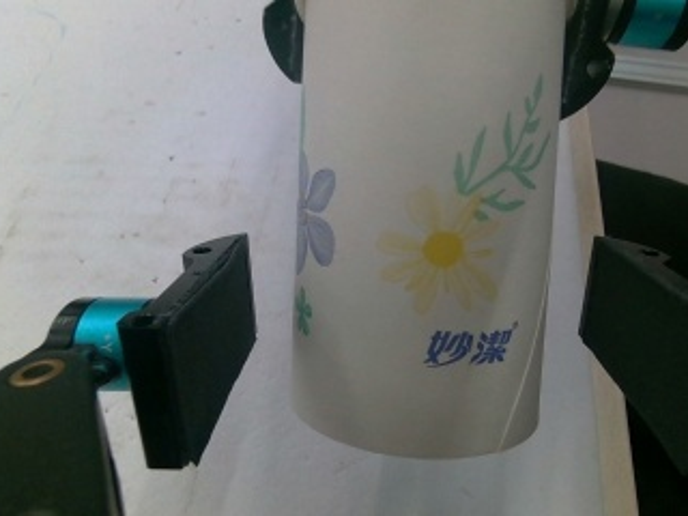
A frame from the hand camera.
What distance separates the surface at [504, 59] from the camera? It's 3.0 inches away.
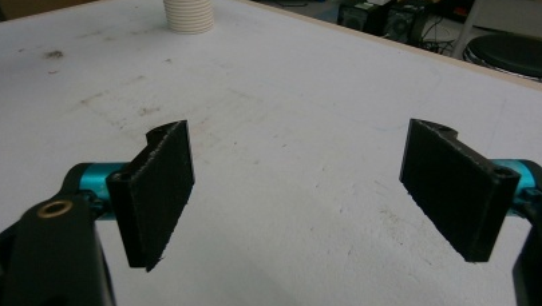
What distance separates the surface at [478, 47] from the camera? It's 37.4 inches away.
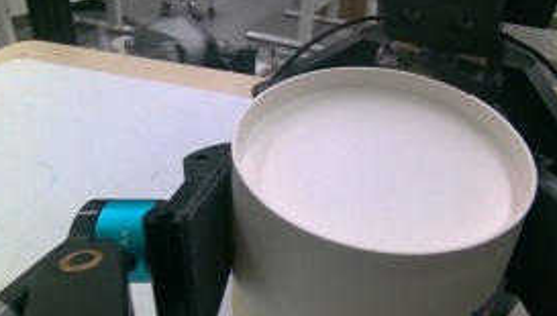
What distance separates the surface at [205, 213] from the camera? It's 3.1 inches away.
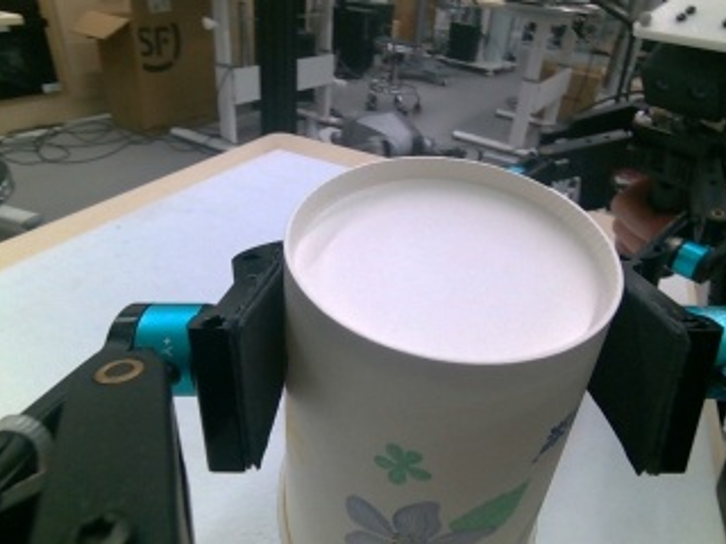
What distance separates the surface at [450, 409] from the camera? It's 2.9 inches away.
